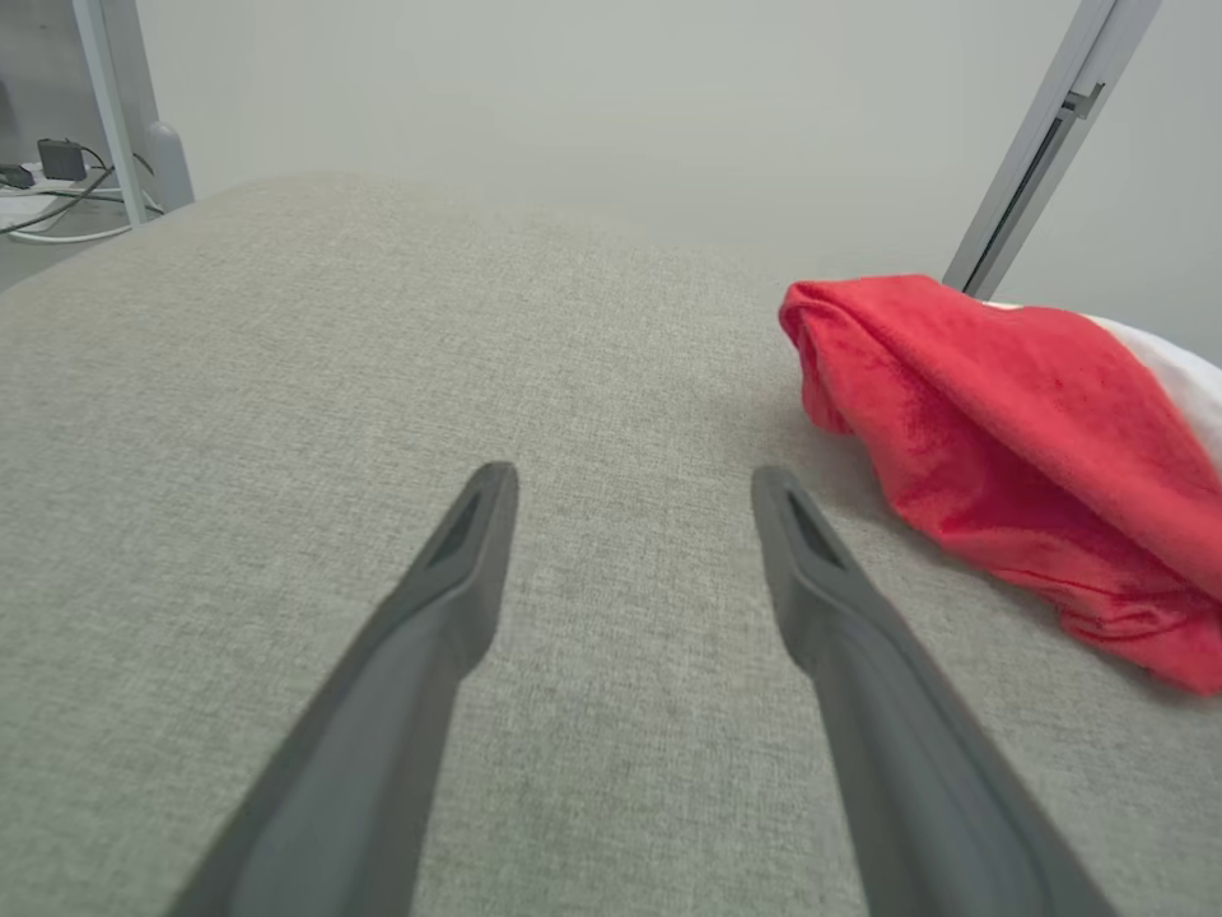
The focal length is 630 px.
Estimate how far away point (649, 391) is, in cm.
26.1
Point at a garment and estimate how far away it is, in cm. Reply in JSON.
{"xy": [1091, 473], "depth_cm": 17.7}
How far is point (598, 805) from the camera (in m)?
0.143
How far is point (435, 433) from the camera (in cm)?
22.0
